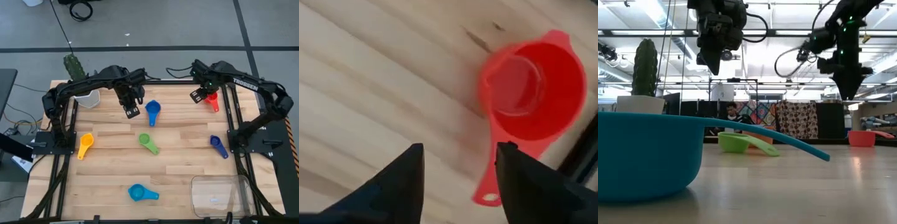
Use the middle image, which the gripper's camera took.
The forward offset of the red cup seen at (534,90) from the gripper's fingertips along the approach axis is 14.6 centimetres.
Centering the tool tip on the red cup seen at (534,90) calls for a sideways translation of 7.7 centimetres right.
